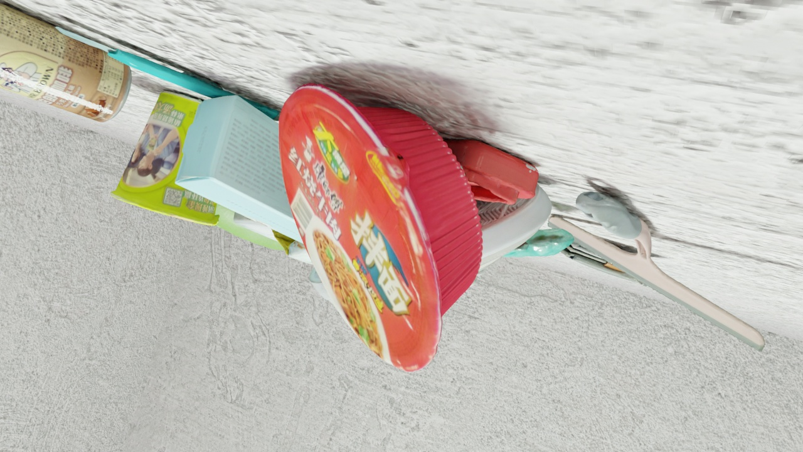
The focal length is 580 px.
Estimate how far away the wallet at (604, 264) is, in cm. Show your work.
Edge pixels: (568, 246), (638, 281)
Actual size across the line of sight ~ 10.8 cm
Size in pixels = sqrt((638 - 568)**2 + (281 - 246)**2) = 78 px
Distance = focal length * actual size / size in pixels = 580 * 10.8 / 78 = 80.3 cm
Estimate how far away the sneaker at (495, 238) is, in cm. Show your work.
Edge pixels: (322, 297), (551, 207)
Actual size across the line of sight ~ 22.5 cm
Size in pixels = sqrt((551 - 322)**2 + (297 - 207)**2) = 246 px
Distance = focal length * actual size / size in pixels = 580 * 22.5 / 246 = 53.0 cm
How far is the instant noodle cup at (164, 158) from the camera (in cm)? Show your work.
Edge pixels: (165, 91), (165, 215)
Actual size across the line of sight ~ 13.3 cm
Size in pixels = 215 - 91 = 124 px
Distance = focal length * actual size / size in pixels = 580 * 13.3 / 124 = 62.2 cm
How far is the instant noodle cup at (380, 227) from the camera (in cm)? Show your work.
Edge pixels: (302, 86), (423, 367)
Actual size across the line of sight ~ 20.4 cm
Size in pixels = sqrt((423 - 302)**2 + (367 - 86)**2) = 306 px
Distance = focal length * actual size / size in pixels = 580 * 20.4 / 306 = 38.7 cm
